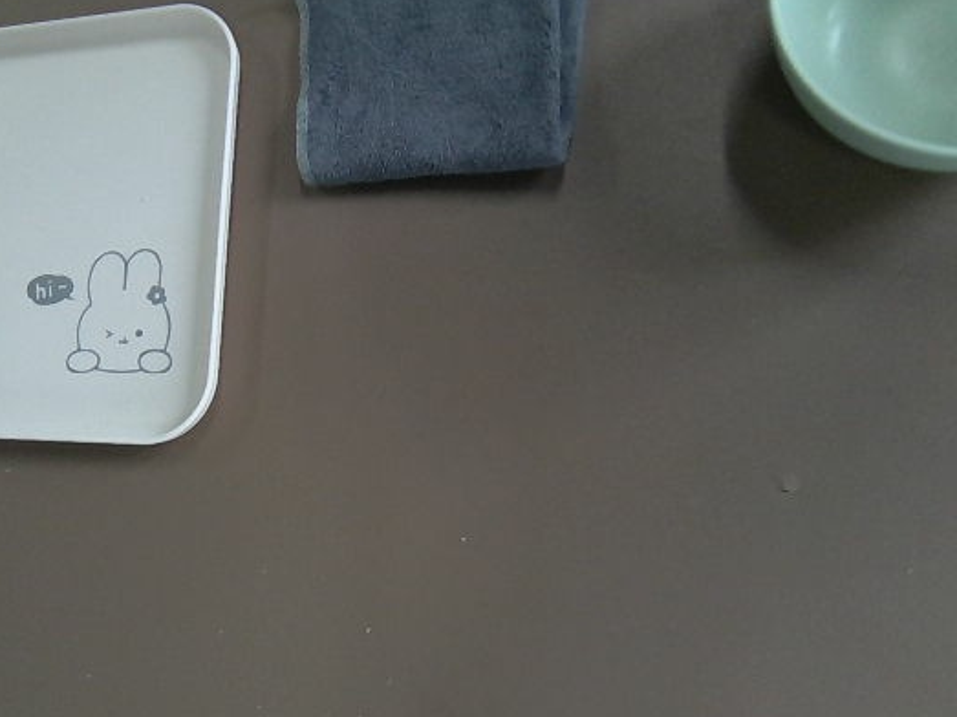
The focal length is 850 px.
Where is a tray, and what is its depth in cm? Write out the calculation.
Position in the image: (8, 194)
Endpoints: (12, 28), (12, 438)
Size in pixels = 438 - 28 = 410 px
Real size ~ 22.4 cm
Depth = focal length * real size / size in pixels = 850 * 22.4 / 410 = 46.4 cm
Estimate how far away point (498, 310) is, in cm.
37.1
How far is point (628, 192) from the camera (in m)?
0.360
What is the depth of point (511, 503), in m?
0.360
